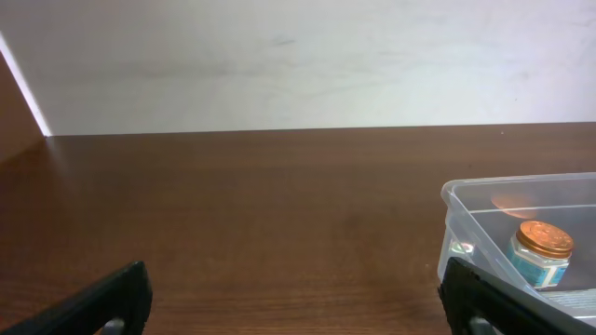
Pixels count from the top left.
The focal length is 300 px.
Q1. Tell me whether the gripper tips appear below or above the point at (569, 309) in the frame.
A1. The gripper tips appear above the point at (569, 309) in the frame.

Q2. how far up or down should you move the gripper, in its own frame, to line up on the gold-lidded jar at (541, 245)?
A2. You'd move 10.0 cm down.

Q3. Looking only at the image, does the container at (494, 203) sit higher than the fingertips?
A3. Yes.

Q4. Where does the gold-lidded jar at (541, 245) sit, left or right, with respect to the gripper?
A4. The answer is right.

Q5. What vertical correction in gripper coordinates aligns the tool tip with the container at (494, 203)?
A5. Move the gripper 7.4 cm down.

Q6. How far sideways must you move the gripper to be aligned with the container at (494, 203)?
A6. Maybe 17.4 cm right.

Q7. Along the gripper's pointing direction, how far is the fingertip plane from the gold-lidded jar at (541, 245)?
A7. About 13.1 cm along the axis.

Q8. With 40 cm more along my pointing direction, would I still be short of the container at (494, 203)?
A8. no

